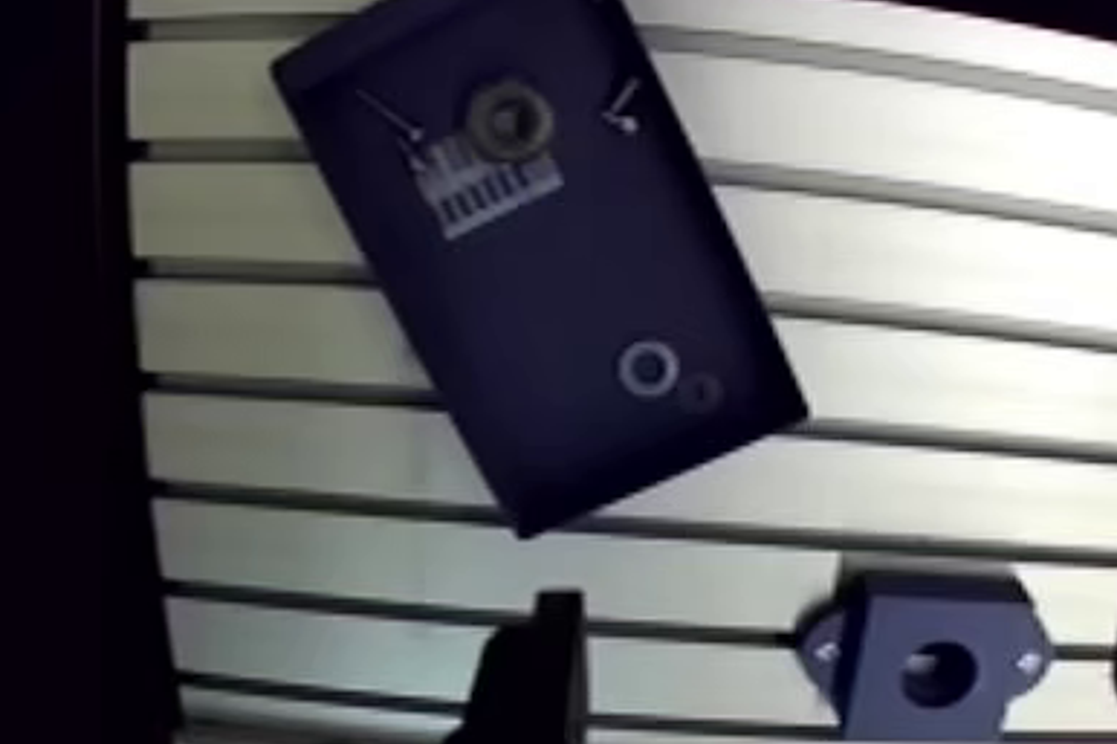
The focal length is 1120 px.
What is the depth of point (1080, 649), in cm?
50.3
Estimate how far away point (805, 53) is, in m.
0.402
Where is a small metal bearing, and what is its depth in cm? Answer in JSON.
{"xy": [510, 114], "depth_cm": 39.6}
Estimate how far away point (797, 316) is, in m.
0.439
